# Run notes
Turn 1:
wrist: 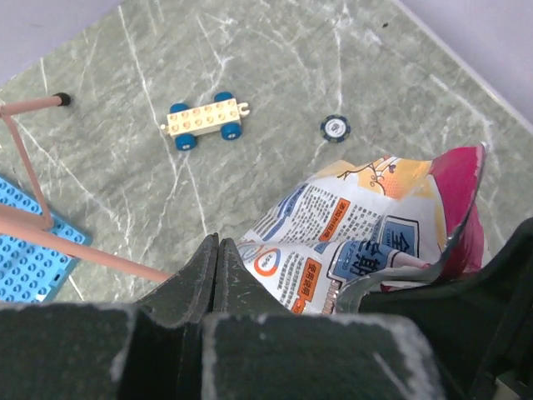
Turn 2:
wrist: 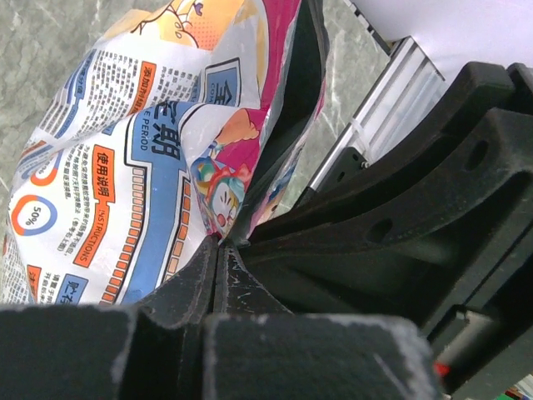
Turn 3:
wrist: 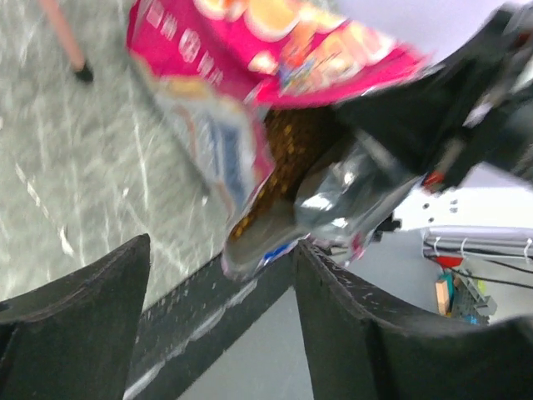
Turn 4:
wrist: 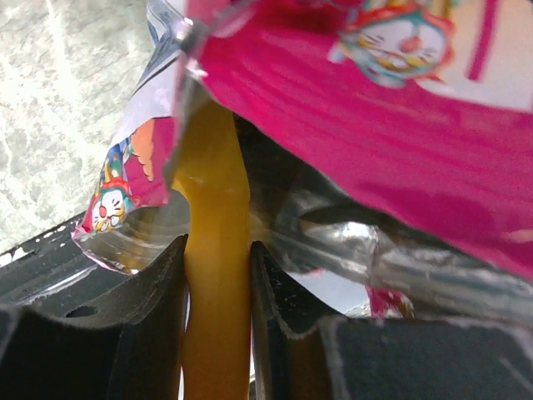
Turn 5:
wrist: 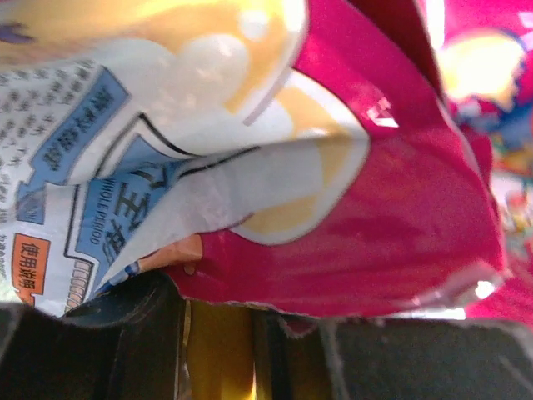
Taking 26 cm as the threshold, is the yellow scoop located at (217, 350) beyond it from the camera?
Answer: no
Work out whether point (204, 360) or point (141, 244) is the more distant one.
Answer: Probably point (204, 360).
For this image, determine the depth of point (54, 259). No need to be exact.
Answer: Somewhere near 8 cm.
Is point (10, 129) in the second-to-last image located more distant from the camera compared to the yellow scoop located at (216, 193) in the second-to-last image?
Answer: yes
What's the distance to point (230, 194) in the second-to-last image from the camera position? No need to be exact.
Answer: 13 cm.
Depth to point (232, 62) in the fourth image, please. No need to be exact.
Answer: Close to 11 cm.
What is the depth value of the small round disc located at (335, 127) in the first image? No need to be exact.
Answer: Close to 49 cm.
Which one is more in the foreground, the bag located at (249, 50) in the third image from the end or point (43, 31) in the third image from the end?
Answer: I'd say the bag located at (249, 50) in the third image from the end.
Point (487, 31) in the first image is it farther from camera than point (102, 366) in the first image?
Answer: yes
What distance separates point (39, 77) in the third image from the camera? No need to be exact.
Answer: 36 cm.
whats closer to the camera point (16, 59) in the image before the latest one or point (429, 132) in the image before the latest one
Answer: Point (429, 132) in the image before the latest one is the nearer one.
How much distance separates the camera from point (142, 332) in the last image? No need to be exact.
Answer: Depth: 7 cm.
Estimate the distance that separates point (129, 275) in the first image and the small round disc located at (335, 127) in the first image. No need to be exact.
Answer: Around 34 cm.
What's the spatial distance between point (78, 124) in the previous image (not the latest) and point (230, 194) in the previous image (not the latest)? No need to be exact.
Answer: ~22 cm
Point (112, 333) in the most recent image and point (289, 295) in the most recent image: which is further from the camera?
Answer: Point (289, 295) in the most recent image is the more distant one.
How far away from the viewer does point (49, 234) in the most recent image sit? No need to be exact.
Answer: Somewhere near 8 cm.
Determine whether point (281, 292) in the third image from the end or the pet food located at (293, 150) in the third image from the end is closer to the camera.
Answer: The pet food located at (293, 150) in the third image from the end is the nearer one.
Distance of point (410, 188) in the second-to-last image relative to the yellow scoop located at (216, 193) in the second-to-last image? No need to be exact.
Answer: It comes to 6 cm.
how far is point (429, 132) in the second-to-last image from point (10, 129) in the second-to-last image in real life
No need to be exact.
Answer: Roughly 29 cm in a straight line.
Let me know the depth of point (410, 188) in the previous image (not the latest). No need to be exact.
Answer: It's roughly 10 cm from the lens.
